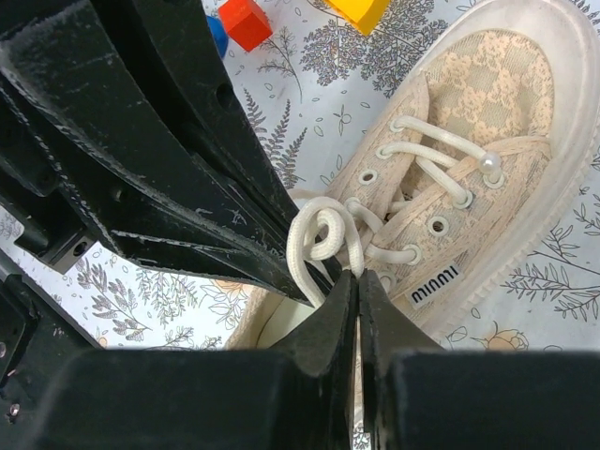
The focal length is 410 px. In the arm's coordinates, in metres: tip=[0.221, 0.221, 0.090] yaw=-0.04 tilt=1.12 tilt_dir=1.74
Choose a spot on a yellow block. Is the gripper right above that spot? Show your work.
Yellow block: at (364, 21)
Where the gripper would land: (422, 290)
Offset right in the picture ~ -0.028 m
Offset up in the picture ~ 0.171 m
Picture right, in the arm's axes = (cos(yaw), sin(yaw)) = (cos(-0.04), sin(-0.04)) = (0.999, -0.040)
Picture up, in the arm's axes = (-sin(yaw), cos(yaw)) = (0.040, 0.999)
Move = offset right * picture right + offset up * picture up = -0.028 * (0.999, -0.040) + 0.171 * (0.040, 0.999) = (-0.021, 0.172) m
New position = tip + move = (0.221, 0.221) + (-0.021, 0.172) = (0.200, 0.393) m
Length of the move = sqrt((-0.021)**2 + 0.172**2) = 0.173 m
Lined up (within 0.02 m)? 0.173 >= 0.02, so no
